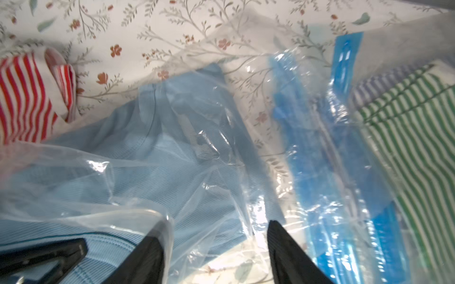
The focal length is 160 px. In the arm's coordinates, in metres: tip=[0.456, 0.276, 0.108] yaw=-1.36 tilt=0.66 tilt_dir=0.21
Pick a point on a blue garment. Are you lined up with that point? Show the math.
Blue garment: pixel (180, 129)
Spot straight below the gripper: (222, 203)
Error right in the picture ~ -0.052 m
Error up in the picture ~ 0.082 m
Picture right, in the arm's axes = (cos(yaw), sin(yaw)) = (cos(-1.36), sin(-1.36)) = (0.209, -0.978)
Picture up, in the arm's axes = (-sin(yaw), cos(yaw)) = (0.978, 0.209)
Move = error right * picture right + error up * picture up = -0.052 * (0.209, -0.978) + 0.082 * (0.978, 0.209) = (0.069, 0.068) m
New position = tip + move = (0.456, 0.276) + (0.069, 0.068) = (0.525, 0.344) m
Distance to move = sqrt(0.069**2 + 0.068**2) = 0.097 m
Lined up (within 0.02 m)? 0.097 >= 0.02, so no
